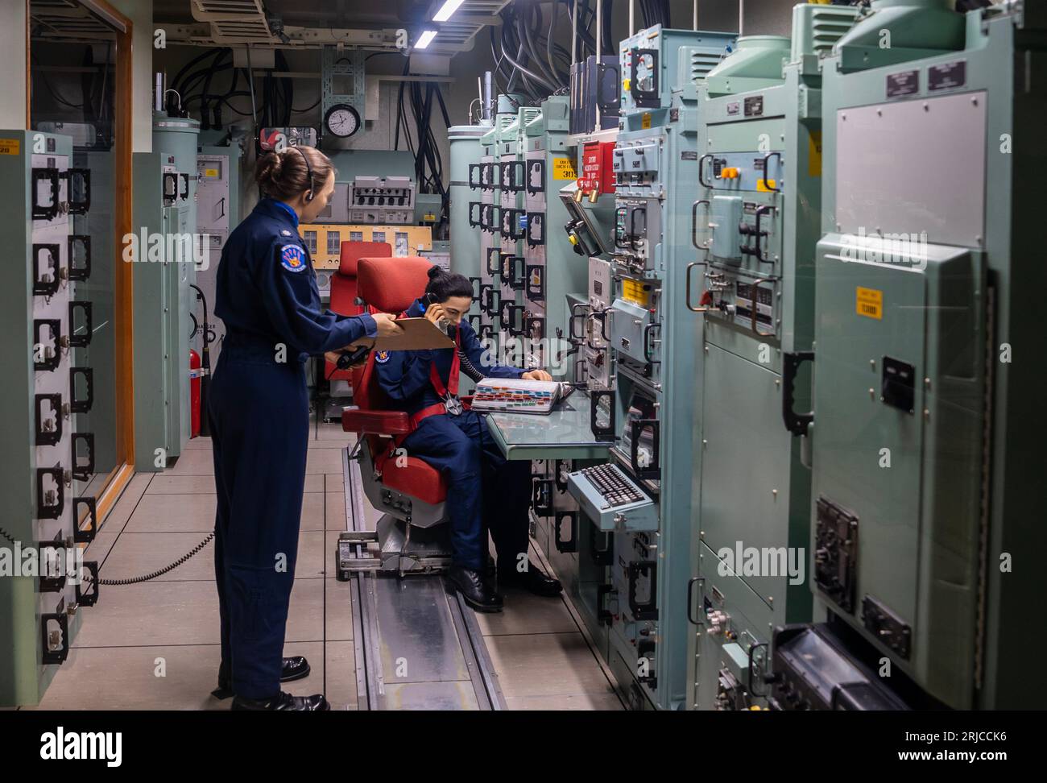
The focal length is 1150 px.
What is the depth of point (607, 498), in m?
3.723
